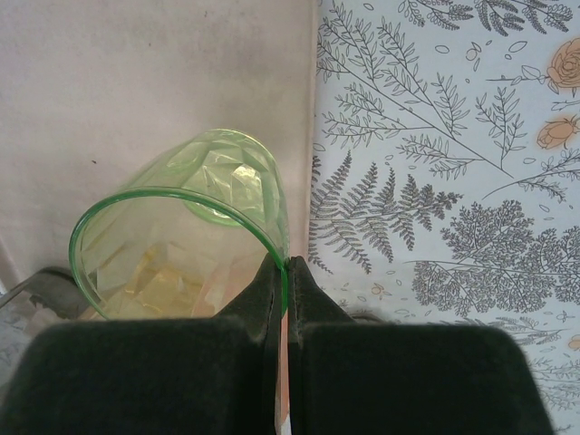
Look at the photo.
Which is closer: pixel (292, 263), pixel (37, 301)? Pixel (292, 263).
Which is closer: pixel (159, 92), pixel (335, 249)? Pixel (159, 92).
Which is closer: pixel (143, 44), pixel (93, 191)? Pixel (143, 44).
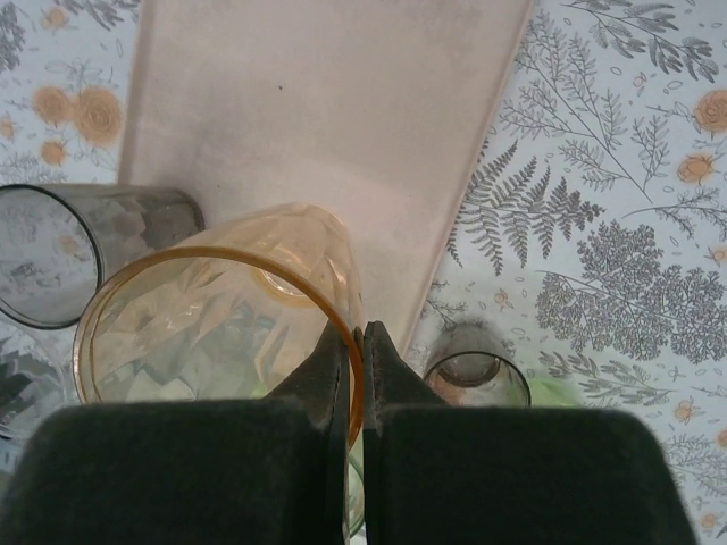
Which is closer: pixel (133, 379), pixel (170, 218)? Pixel (133, 379).
Which is closer: pixel (18, 147), pixel (598, 231)? Pixel (598, 231).
